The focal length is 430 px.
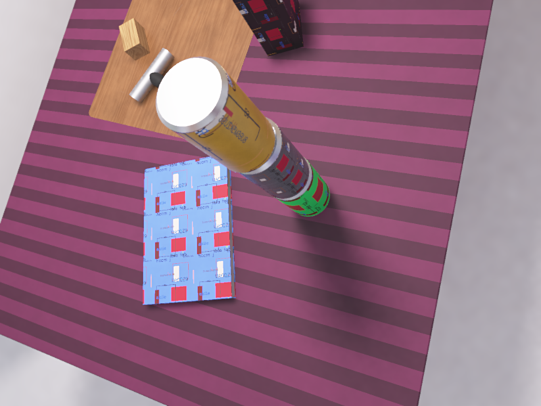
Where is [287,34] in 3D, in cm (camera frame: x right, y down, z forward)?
(2.7, -27.7, 70.1)

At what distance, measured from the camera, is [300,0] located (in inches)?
29.90

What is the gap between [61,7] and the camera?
121.5cm

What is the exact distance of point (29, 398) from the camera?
1639mm

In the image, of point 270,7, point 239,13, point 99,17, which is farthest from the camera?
point 99,17

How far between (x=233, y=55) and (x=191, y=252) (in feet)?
1.202

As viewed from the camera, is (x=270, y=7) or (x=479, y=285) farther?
(x=479, y=285)

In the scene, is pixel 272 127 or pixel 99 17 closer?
pixel 272 127

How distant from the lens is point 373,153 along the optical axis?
65.4 centimetres

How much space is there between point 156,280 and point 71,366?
1159mm

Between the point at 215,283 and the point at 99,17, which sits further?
the point at 99,17

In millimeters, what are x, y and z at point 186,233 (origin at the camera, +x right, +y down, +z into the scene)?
(-140, 52, 715)

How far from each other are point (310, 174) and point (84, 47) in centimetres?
65.7

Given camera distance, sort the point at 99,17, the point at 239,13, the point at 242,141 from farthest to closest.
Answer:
the point at 99,17 > the point at 239,13 > the point at 242,141

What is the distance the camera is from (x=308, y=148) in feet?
2.272

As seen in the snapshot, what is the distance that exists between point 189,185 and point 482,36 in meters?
0.517

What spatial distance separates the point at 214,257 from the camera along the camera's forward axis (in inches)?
27.10

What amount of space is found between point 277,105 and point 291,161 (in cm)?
27.8

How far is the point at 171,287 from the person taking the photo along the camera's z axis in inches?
27.67

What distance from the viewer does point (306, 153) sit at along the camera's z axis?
691 millimetres

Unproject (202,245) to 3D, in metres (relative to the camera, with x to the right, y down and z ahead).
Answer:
(-0.112, 0.070, 0.701)

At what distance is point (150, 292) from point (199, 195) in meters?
0.182

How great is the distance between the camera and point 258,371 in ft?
2.102
